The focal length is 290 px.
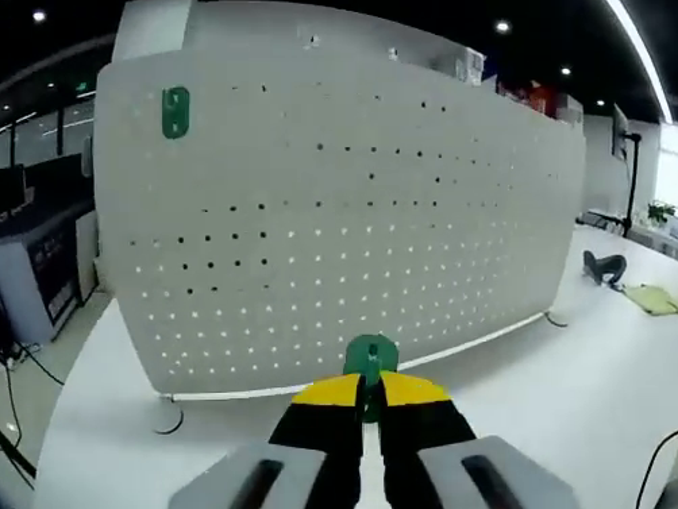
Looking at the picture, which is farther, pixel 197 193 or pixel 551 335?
pixel 551 335

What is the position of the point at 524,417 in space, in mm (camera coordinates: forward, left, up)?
(257, -225, -210)

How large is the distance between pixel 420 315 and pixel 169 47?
8.596 ft

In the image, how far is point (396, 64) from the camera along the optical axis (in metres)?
0.23

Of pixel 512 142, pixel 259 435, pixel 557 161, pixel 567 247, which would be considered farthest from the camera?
pixel 567 247

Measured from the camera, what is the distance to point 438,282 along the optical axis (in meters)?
0.34

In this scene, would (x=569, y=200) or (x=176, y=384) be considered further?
(x=569, y=200)

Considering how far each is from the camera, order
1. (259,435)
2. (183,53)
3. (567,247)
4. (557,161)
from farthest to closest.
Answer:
(567,247) → (557,161) → (259,435) → (183,53)

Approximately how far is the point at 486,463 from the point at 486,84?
405.6cm

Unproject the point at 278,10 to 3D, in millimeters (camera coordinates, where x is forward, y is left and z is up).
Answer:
(1934, 642, 2303)

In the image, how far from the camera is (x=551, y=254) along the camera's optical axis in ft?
1.35

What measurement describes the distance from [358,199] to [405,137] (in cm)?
7.8

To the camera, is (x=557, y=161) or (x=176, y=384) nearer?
(x=176, y=384)

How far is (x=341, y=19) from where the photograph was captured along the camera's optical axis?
2.14 m

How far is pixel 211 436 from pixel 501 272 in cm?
44.1

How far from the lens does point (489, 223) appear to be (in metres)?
0.33

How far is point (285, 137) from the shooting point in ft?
0.74

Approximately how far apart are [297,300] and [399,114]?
0.21 metres

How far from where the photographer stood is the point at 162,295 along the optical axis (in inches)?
9.41

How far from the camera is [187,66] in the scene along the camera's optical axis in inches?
6.88

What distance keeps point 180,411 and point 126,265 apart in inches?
7.26

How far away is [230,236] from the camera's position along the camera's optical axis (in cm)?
24.2

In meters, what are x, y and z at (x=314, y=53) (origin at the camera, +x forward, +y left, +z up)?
(0.203, 0.026, 0.173)
